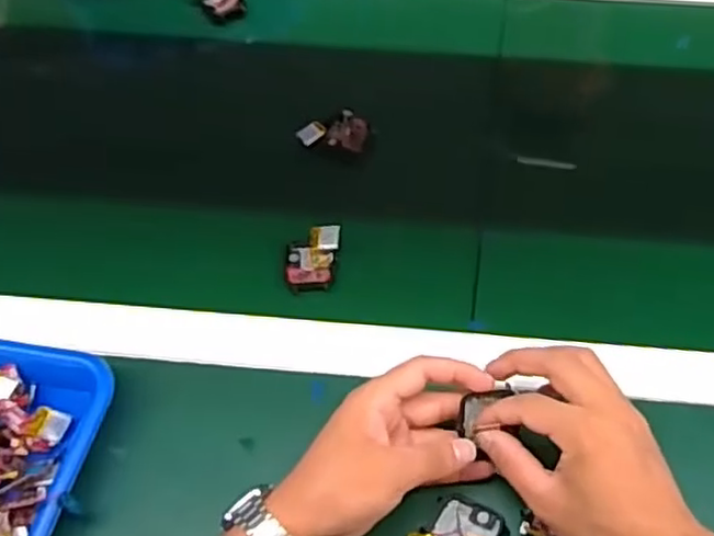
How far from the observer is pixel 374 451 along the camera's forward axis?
39.7 centimetres

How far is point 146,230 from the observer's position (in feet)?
2.424

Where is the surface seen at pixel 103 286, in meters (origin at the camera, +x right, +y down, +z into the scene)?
(-0.223, 0.021, 0.712)

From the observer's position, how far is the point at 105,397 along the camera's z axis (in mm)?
496

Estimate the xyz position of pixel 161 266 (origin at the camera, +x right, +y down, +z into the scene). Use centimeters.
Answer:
(-18.1, 0.3, 74.6)

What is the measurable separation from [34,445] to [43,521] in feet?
0.193

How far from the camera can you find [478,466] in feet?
1.440

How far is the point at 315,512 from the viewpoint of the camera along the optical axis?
0.393m

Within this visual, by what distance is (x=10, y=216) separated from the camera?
663 millimetres

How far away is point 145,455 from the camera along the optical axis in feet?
1.660

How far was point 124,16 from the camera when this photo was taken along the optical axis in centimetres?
87.1

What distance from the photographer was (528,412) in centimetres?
40.3

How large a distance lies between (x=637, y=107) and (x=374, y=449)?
39.75 inches

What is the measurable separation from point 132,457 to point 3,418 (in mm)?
78

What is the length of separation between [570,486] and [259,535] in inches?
6.58

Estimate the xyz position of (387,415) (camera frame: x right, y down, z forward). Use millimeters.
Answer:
(19, 86, 425)
